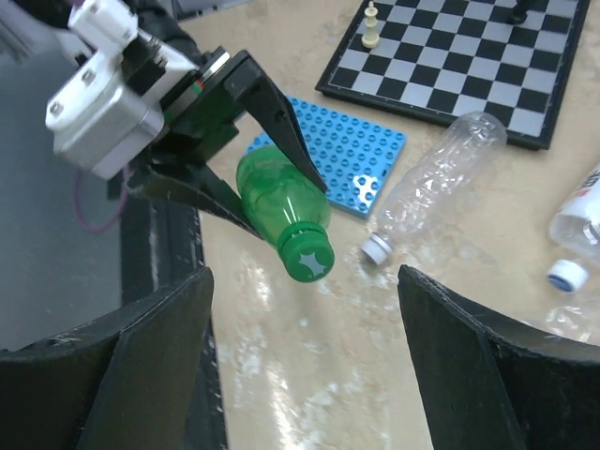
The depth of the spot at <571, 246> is 0.40 metres.
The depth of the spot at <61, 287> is 0.48 metres.
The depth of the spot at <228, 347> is 0.43 metres.
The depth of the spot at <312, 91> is 0.55 metres.
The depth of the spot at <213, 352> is 0.43 metres.
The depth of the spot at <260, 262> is 0.46 metres.
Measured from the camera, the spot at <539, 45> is 0.50 metres away.
